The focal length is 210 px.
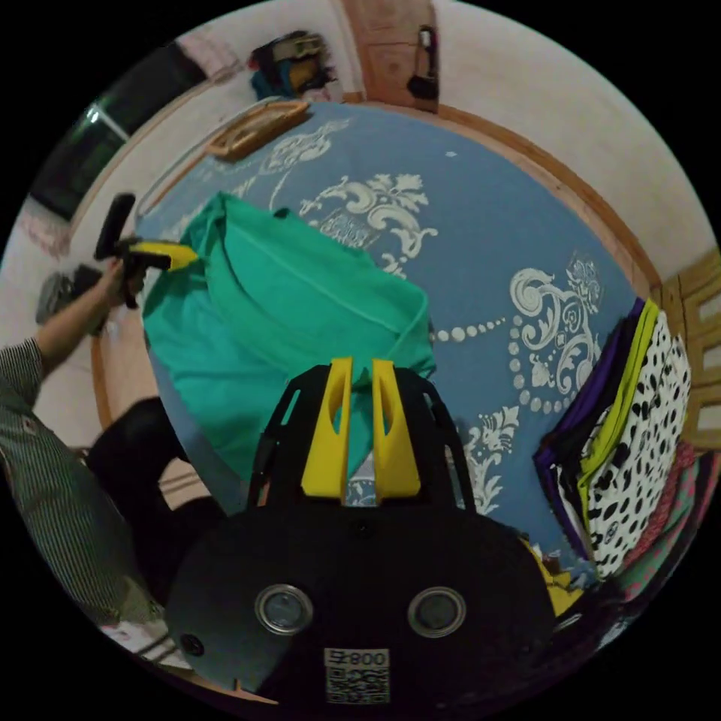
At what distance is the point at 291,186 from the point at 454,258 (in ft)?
1.56

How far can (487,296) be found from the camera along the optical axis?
33.2cm

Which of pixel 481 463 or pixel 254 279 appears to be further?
pixel 254 279

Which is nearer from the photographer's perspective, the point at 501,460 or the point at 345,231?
the point at 501,460

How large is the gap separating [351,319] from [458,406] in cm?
22.4

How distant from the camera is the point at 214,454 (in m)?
0.35

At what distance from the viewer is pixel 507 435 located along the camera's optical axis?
30.0cm

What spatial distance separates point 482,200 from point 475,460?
0.55 metres

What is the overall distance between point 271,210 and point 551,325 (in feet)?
2.28

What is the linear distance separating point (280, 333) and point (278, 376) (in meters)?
0.08

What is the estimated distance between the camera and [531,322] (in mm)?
314

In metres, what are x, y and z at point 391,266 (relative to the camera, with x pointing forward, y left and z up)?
(0.363, -0.053, 0.188)

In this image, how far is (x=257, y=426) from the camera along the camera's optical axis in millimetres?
337

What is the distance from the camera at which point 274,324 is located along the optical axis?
34.8 cm

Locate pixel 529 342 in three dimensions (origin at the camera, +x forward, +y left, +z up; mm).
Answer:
(312, -303, 46)

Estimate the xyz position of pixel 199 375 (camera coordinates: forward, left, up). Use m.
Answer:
(0.376, 0.354, -0.017)

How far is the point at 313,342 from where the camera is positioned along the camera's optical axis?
13.29 inches

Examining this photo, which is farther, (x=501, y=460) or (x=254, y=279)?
(x=254, y=279)

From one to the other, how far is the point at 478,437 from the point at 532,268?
0.36 meters

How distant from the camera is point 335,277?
13.85 inches

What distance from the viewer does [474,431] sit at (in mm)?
309
